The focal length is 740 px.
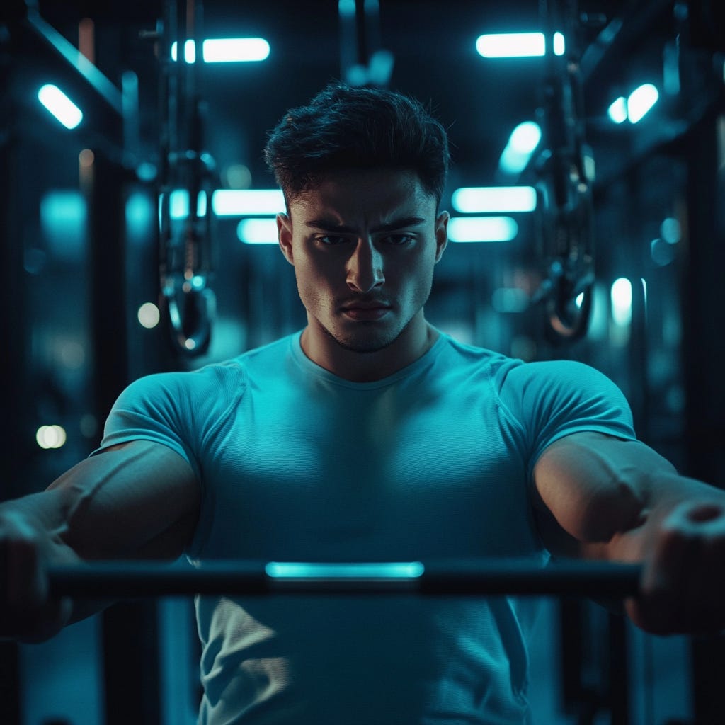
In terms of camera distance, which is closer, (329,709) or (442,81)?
(329,709)

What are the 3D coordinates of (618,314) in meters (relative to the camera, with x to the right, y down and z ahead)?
(2.13, -0.40, 6.17)

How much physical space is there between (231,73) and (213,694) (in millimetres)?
3160

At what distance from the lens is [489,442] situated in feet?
4.31

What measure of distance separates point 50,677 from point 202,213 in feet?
9.33

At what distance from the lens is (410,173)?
4.50 feet

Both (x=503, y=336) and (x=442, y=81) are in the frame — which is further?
(x=503, y=336)

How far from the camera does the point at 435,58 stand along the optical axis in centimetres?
355

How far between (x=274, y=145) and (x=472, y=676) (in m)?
1.05

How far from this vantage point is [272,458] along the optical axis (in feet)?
4.31

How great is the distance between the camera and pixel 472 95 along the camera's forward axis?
410 centimetres

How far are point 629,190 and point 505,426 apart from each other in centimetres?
223

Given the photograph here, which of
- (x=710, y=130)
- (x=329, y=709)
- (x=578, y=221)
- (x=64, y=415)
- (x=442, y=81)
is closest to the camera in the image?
(x=329, y=709)

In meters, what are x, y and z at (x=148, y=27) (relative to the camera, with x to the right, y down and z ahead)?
(-0.71, -1.11, 2.46)

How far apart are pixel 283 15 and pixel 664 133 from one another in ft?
4.67

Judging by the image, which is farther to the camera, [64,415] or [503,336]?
[503,336]

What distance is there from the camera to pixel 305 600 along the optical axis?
4.18ft

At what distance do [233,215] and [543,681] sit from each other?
3557mm

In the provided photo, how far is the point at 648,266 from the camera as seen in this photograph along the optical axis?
4.31 meters

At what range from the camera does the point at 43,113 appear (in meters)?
2.65

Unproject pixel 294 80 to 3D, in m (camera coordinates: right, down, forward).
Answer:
(-0.35, -1.47, 3.85)

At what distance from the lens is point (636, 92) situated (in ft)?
9.46

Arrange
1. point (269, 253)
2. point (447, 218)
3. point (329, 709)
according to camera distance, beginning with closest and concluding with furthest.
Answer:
point (329, 709) → point (447, 218) → point (269, 253)
